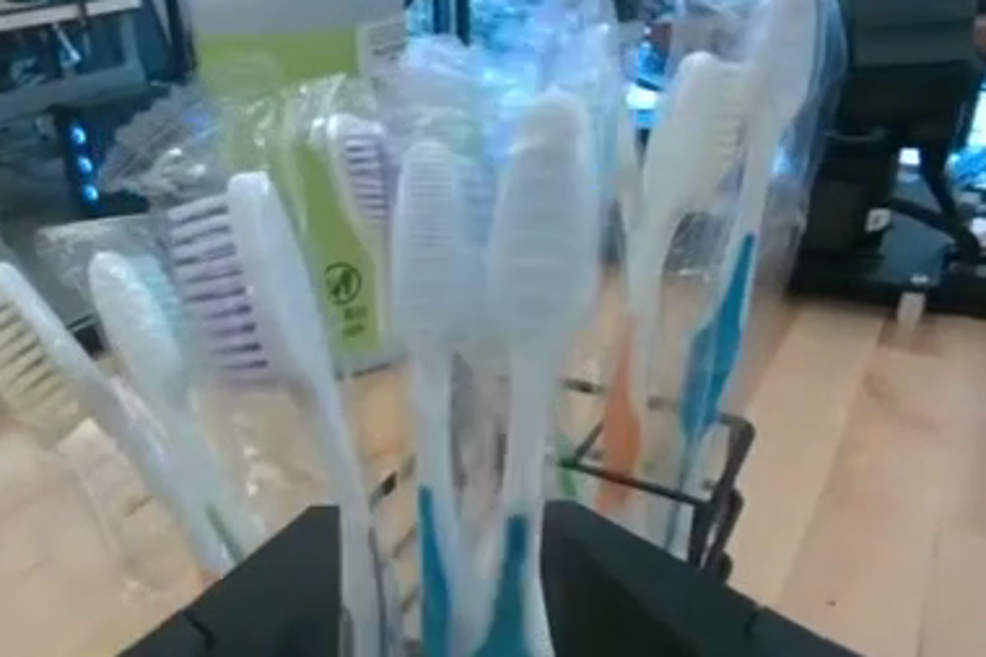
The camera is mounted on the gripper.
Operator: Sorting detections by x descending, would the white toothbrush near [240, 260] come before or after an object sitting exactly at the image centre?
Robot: after
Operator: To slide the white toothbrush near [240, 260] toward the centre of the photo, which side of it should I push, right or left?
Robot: left
